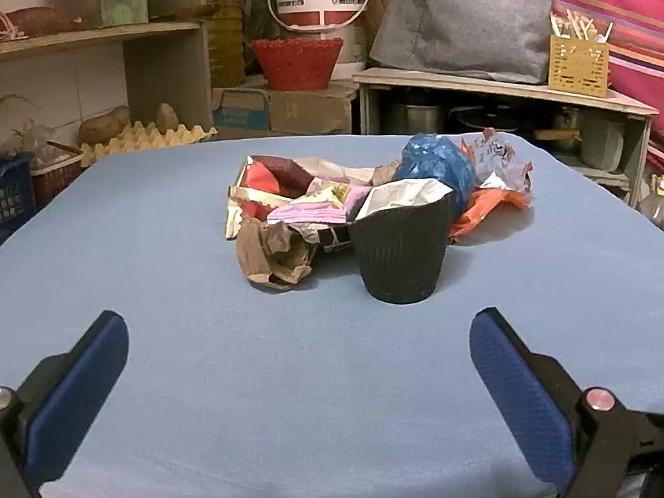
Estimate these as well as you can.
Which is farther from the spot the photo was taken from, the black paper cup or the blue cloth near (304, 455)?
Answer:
The black paper cup is the farther one.
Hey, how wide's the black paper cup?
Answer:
Close to 2.5 inches.
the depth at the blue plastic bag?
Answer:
I'd estimate 13.2 inches.
